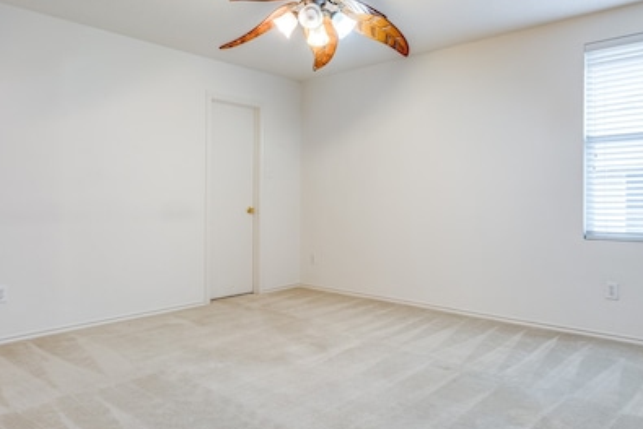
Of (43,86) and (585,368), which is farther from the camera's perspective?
(43,86)

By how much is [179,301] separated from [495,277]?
297cm

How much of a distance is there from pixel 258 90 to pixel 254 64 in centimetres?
34

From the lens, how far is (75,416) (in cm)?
242

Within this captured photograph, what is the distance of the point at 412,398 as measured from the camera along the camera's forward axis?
101 inches

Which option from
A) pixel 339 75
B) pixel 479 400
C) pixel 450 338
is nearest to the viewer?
pixel 479 400

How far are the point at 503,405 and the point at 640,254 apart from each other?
181cm

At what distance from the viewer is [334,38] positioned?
9.95 feet

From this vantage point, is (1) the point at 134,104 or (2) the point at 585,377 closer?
(2) the point at 585,377

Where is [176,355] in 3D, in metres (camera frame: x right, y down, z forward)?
(-0.99, 0.96, 3.34)

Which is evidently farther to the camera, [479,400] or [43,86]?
[43,86]

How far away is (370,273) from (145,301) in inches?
88.8

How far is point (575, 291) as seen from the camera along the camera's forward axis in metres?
3.70

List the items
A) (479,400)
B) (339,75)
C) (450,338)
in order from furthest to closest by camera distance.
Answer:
1. (339,75)
2. (450,338)
3. (479,400)

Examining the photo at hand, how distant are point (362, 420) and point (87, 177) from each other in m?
3.03

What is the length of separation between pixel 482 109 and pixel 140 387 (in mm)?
3450

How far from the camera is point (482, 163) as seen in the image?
13.7 feet

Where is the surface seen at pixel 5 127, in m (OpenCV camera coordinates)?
(-2.35, -0.66, 3.56)

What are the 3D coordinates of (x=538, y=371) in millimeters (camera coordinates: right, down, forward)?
(1363, 979, 2949)

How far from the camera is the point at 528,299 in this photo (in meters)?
3.95

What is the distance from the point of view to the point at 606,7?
11.0 feet

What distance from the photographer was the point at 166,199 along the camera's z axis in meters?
4.52

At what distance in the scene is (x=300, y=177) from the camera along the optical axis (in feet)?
19.0
